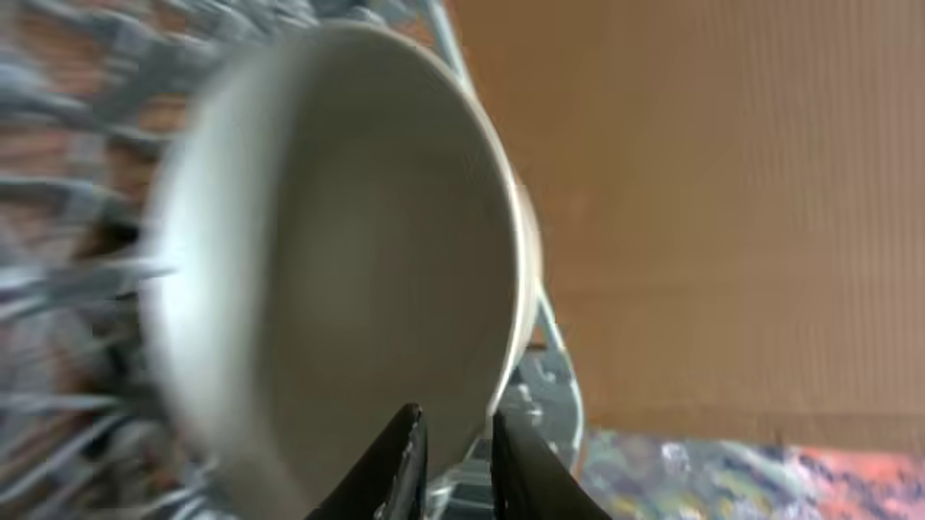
Q1. What lateral offset do the fingertips have to make up to be aligned with the white bowl at column 334, row 246?
A. 1.8 in right
B. 1.8 in left
A1. B

Q2. From the fingertips, how far forward (along the gripper axis) is the white bowl at column 334, row 246?
A. 3.3 in
B. 2.1 in
C. 1.3 in
A2. A

